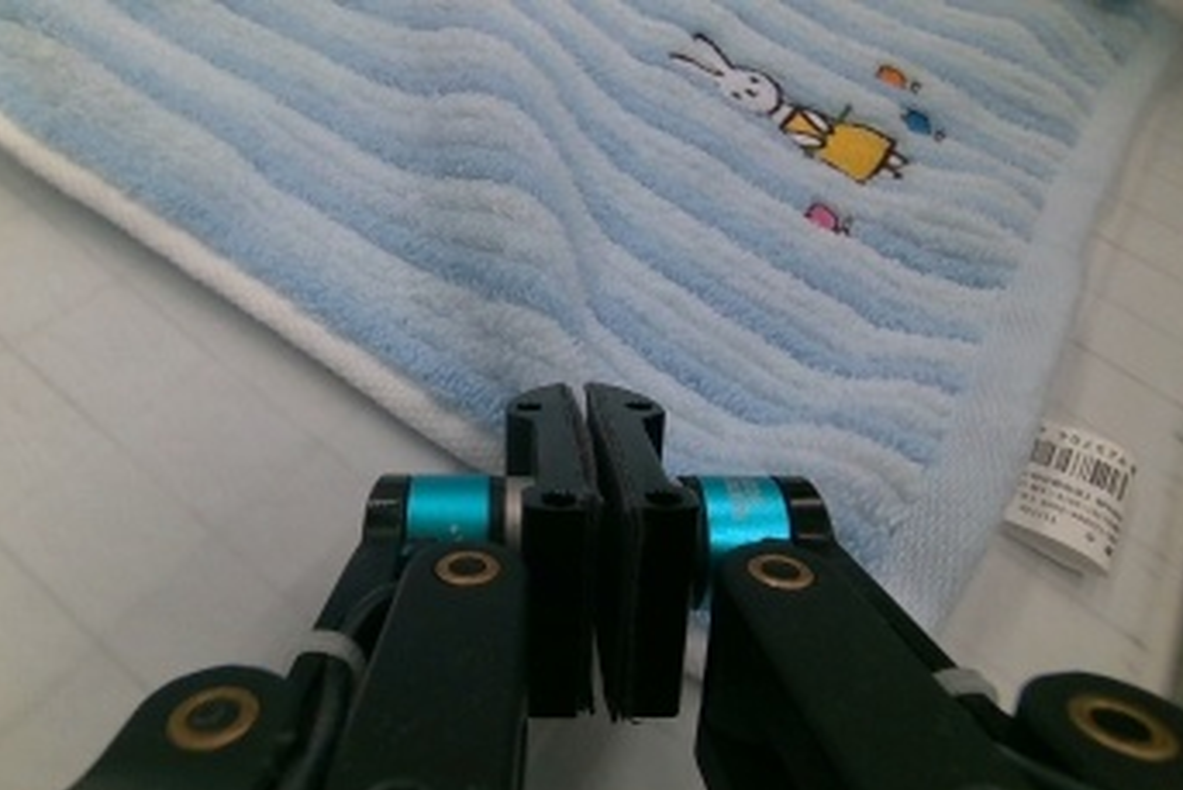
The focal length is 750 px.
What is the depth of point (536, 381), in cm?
10.8
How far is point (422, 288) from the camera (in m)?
0.13
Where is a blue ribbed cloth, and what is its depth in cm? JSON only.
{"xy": [732, 208], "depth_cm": 15.5}
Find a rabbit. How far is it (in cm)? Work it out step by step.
Position in the image: (839, 143)
Opposite edges: (677, 52), (901, 174)
Size in the image = sqrt((901 - 677)**2 + (174 - 52)**2) = 255 px
True size ~ 6.0 cm
Distance = focal length * true size / size in the image = 750 * 6.0 / 255 = 17.6 cm
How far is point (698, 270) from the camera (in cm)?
14.5
